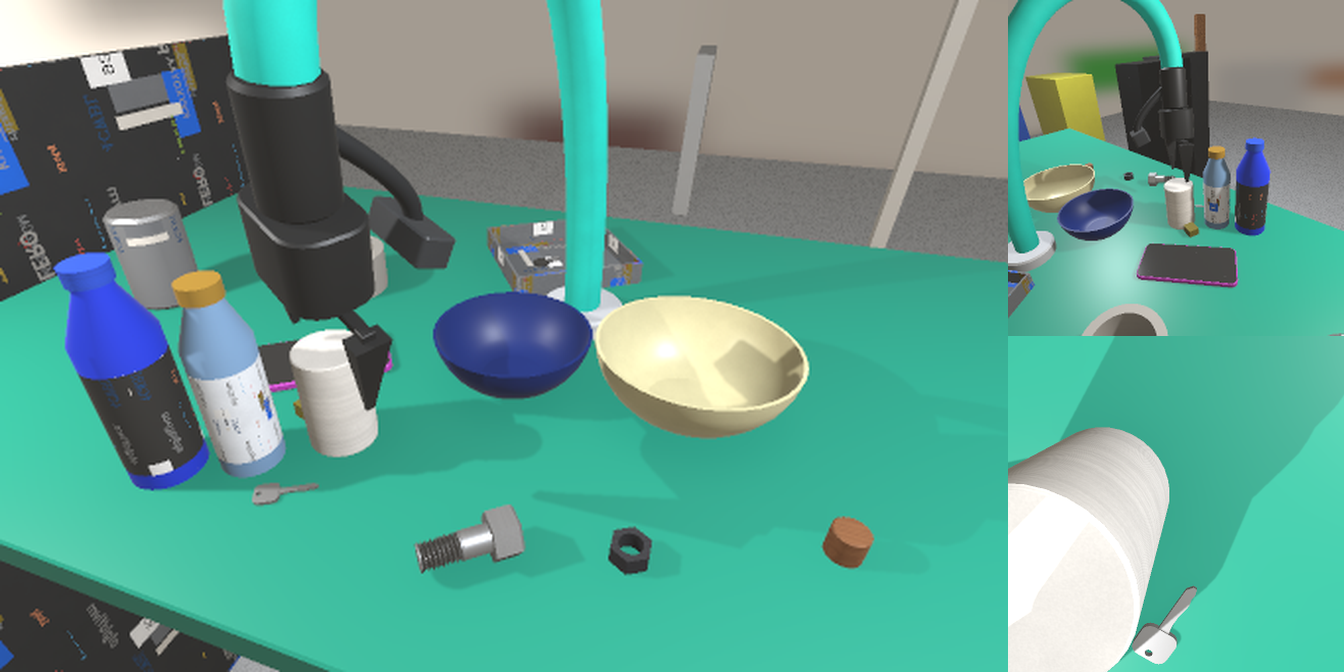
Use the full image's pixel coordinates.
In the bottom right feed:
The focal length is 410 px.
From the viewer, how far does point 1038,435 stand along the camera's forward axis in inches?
6.73

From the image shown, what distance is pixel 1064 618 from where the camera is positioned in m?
0.10

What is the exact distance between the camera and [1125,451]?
0.14 metres

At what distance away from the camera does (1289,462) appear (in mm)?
169

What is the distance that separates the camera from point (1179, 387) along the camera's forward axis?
0.16 metres

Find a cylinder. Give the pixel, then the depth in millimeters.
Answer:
[1048, 560], 90 millimeters

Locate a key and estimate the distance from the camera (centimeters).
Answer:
(1161, 633), 19.6 centimeters

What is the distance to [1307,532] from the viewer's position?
0.582 ft

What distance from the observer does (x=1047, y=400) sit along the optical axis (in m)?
0.17

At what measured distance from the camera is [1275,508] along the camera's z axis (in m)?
0.17
